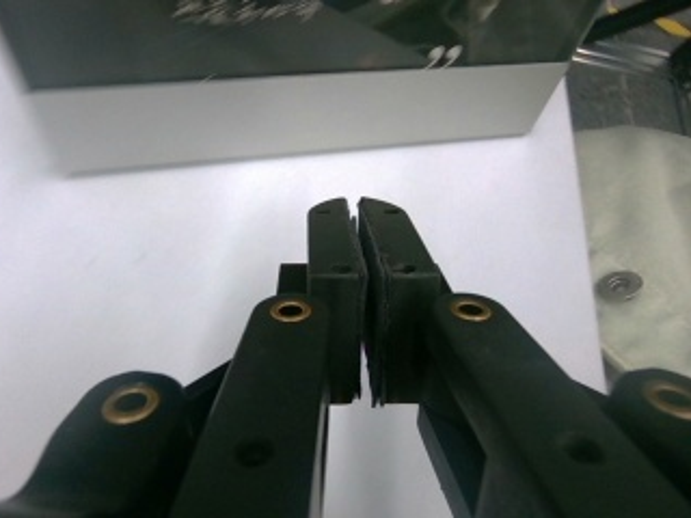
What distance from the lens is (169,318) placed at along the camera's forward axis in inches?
5.01

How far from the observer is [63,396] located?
0.378 ft

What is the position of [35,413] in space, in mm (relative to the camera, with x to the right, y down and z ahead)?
(-77, 39, 113)

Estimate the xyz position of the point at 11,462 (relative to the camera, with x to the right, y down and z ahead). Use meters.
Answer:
(-0.080, 0.049, 0.108)

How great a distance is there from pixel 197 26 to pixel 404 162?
3.15 inches

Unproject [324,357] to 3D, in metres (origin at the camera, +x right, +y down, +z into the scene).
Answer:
(-0.003, 0.014, 0.066)

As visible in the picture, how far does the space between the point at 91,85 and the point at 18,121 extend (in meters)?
0.048

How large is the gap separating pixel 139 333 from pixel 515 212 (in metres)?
0.125

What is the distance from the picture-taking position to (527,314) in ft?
0.486

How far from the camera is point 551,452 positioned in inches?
1.99

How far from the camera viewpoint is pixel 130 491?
4.7 centimetres

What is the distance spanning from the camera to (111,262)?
0.130m

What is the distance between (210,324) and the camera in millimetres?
129

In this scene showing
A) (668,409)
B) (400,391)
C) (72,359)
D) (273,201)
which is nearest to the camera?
(668,409)

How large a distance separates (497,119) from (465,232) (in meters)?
0.042

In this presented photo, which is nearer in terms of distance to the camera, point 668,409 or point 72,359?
point 668,409

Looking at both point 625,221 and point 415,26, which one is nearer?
point 415,26

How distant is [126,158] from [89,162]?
0.41 inches

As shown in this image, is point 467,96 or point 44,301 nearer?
point 44,301

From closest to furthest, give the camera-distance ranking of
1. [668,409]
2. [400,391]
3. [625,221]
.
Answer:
[668,409], [400,391], [625,221]

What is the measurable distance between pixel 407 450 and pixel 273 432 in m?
0.084

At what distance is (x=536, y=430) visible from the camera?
5.3cm

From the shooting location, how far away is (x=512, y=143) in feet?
0.569
